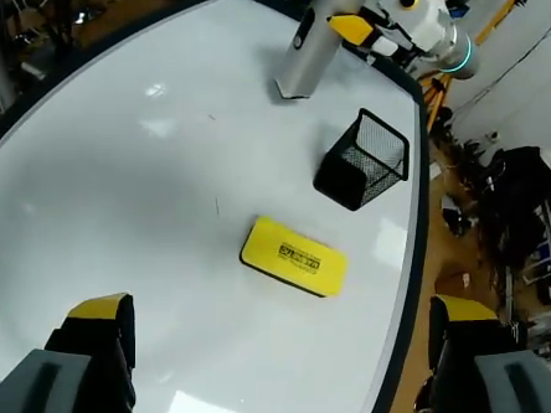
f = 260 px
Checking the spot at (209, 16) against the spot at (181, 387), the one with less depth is the spot at (181, 387).
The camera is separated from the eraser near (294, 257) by 259 mm.
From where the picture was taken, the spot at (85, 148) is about 247 mm away.
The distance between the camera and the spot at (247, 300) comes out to 250 mm.
